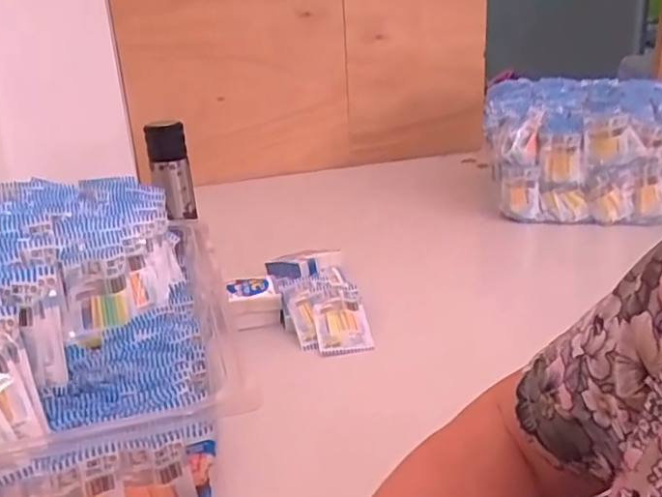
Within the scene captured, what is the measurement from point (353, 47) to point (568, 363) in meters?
1.297

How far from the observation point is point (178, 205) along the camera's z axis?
102.6 cm

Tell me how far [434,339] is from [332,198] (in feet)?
1.893

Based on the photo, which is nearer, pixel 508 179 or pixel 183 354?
pixel 183 354

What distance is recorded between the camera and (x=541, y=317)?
114.2cm

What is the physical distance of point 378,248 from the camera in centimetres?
147.6

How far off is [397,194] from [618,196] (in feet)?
2.035

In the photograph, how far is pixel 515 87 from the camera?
1291mm

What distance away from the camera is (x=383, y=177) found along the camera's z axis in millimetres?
1638

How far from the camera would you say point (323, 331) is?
0.740m

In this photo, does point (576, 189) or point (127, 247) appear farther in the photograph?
point (576, 189)

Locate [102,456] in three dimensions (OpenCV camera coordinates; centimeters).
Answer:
(-15.8, 14.4, 42.4)

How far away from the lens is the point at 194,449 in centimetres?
43.9

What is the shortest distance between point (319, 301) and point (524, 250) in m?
0.587

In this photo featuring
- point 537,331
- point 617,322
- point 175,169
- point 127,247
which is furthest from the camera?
point 537,331

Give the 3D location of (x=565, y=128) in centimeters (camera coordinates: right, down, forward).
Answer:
(39.5, -20.3, 104.7)

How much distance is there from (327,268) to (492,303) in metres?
0.423

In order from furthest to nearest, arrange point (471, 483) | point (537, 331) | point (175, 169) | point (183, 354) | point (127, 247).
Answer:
1. point (537, 331)
2. point (175, 169)
3. point (127, 247)
4. point (183, 354)
5. point (471, 483)

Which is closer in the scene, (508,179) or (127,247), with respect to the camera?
(127,247)

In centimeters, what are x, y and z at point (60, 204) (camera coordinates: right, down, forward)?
(-30.8, -5.0, 69.7)

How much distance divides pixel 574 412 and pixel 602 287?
0.878 meters

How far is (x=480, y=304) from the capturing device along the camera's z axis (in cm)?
117.9

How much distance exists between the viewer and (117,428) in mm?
400
